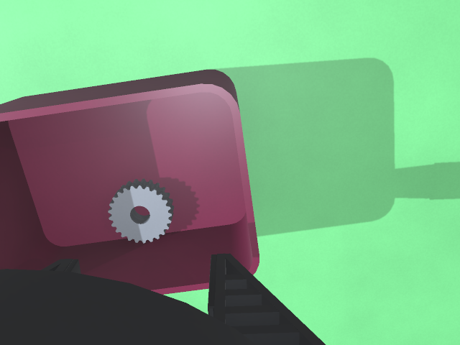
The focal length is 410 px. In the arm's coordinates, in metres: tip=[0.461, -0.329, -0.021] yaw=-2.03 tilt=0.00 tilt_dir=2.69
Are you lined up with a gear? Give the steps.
Gear: pixel (136, 221)
Where the gripper would land: (169, 196)
Error right in the picture ≈ -0.013 m
Error up in the picture ≈ -0.008 m
Picture right, in the arm's axes = (cos(yaw), sin(yaw)) = (cos(-2.03), sin(-2.03)) = (-0.443, -0.896)
Picture up, in the arm's axes = (-sin(yaw), cos(yaw)) = (0.896, -0.443)
Move = error right · picture right + error up · picture up = -0.013 · (-0.443, -0.896) + (-0.008) · (0.896, -0.443) = (-0.001, 0.015) m
Target = tip + move = (0.461, -0.329) + (-0.001, 0.015) = (0.460, -0.314) m
Distance to move = √((-0.001)² + 0.015²) = 0.015 m
Lined up (within 0.02 m)? 0.015 < 0.02, so yes
